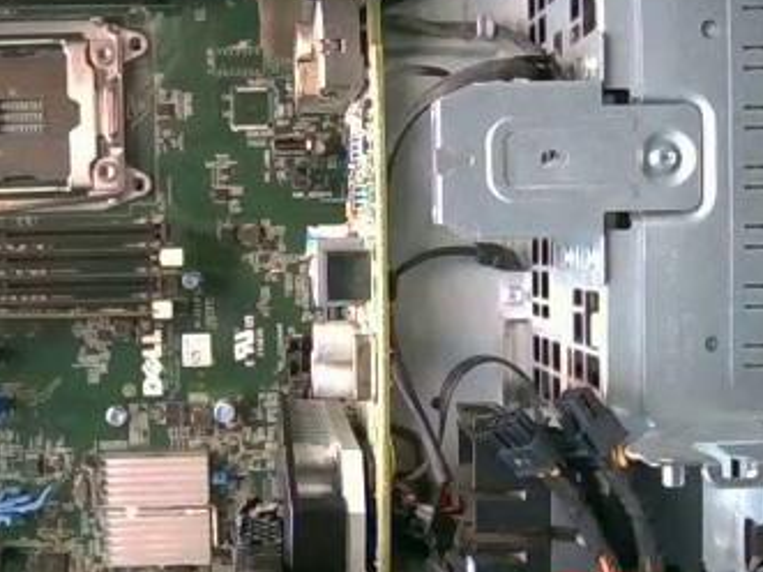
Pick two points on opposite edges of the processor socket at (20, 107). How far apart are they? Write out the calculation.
Actual span ≈ 7.4 cm
Opposite edges: (19, 22), (22, 209)
Span in pixels = √((22 − 19)² + (209 − 22)²) = 187 px
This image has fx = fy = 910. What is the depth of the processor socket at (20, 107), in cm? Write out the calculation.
Distance = focal length × actual span ÷ span in pixels = 910 × 7.4 ÷ 187 = 36.0 cm
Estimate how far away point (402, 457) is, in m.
0.37
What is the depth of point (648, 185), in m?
0.28
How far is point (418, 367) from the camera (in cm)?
37.7
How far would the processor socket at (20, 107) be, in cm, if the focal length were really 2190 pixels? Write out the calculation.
Distance = focal length × actual span ÷ span in pixels = 2190 × 7.4 ÷ 187 = 86.7 cm
